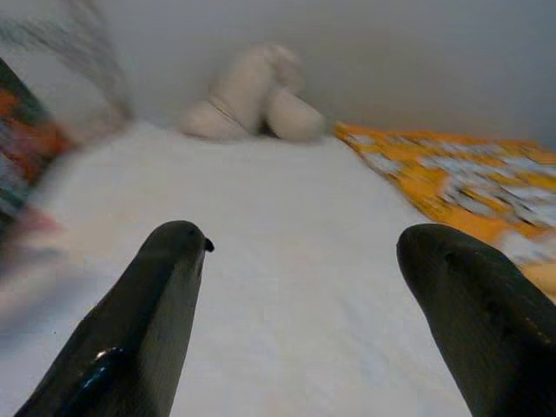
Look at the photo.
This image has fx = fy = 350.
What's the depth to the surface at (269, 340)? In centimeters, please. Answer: Approximately 35.7 centimeters.
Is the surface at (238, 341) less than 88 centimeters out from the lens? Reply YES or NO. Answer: YES.
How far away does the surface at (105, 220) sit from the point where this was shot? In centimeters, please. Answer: Approximately 56.8 centimeters.
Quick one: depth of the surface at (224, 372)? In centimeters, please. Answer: Approximately 31.8 centimeters.
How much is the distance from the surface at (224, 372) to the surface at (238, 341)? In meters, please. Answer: Approximately 0.038 meters.
